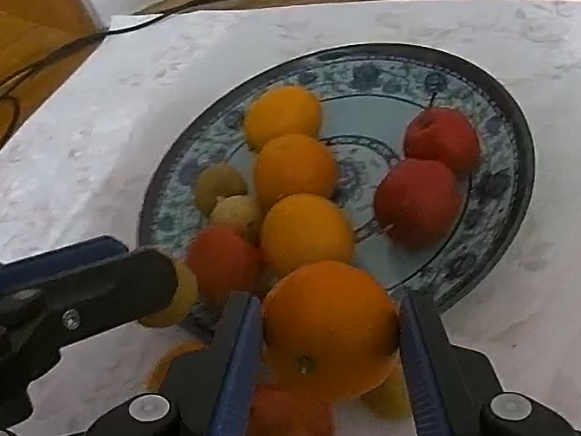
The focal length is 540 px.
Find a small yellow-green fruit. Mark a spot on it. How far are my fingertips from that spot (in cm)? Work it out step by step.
Where the fingertips would meet: pixel (336, 318), depth ≈ 12.9 cm
Small yellow-green fruit: pixel (219, 179), depth ≈ 23.1 cm
Ahead = object depth - fingertip depth = 23.1 - 12.9 = 10.2 cm
Right of the fingertips ≈ -5.0 cm
Down from the fingertips ≈ -3.3 cm
Total distance = sqrt(ahead^2 + right^2 + down^2) = sqrt(10.2^2 + (-5.0)^2 + (-3.3)^2) = 11.8 cm
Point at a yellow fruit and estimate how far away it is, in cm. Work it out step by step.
Location: (287, 109)
Edges: (243, 124), (320, 104)
Span in the image = sqrt((320 - 243)^2 + (124 - 104)^2) = 80 px
True span ≈ 3.7 cm
Distance = focal length * true span / span in the image = 540 * 3.7 / 80 = 25.0 cm
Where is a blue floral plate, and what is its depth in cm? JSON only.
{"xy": [373, 90], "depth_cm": 27.3}
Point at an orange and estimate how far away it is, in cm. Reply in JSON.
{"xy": [330, 321], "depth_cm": 11.6}
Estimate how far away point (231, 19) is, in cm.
40.8
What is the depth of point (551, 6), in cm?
29.7
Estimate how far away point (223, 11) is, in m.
0.423
